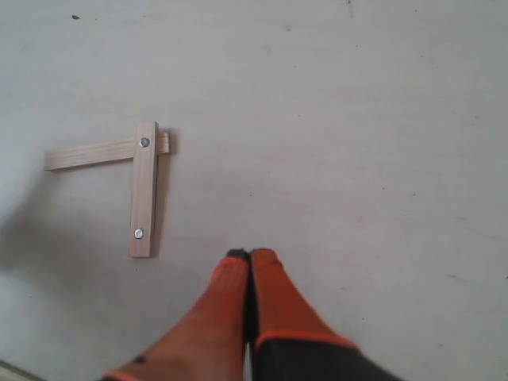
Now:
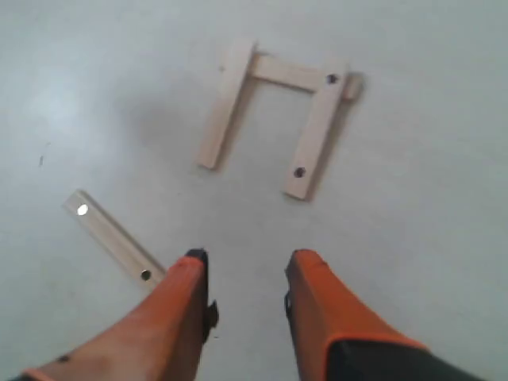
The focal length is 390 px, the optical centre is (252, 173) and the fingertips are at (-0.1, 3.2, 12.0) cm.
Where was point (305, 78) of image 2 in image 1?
[124, 150]
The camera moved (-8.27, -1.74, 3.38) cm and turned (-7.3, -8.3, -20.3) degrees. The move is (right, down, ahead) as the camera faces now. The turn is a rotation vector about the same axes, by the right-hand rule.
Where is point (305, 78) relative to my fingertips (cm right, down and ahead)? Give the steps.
In image 1: (124, 150)
Lens distortion: small
Without the rotation = (124, 150) rotated by (7.3, 8.3, 20.3) degrees = (205, 69)
Shift in x = 205 − 305 = -100 px
Pixels from centre = 205 − 252 = -47 px
Depth = (focal length × move right − pixels from centre × move ahead) ÷ shift = (390 × (-8.27) − (-47) × 3.38) ÷ (-100) = (-3225.3 − (-158.86)) ÷ (-100) = -3066.44 ÷ (-100) = 30.7 cm
Right of the camera = (x − centre x) × depth ÷ focal length = (305 − 252) × 30.7 ÷ 390 = 4.2 cm
Down from the camera = (y − centre y) × depth ÷ focal length = (78 − 173) × 30.7 ÷ 390 = -7.5 cm
From the fingertips = (right, down, depth) − fingertips = (4.2, -7.5, 30.7) − (-0.1, 3.2, 12.0) = (4.3, -10.7, 18.7) cm
Between the fingers? no
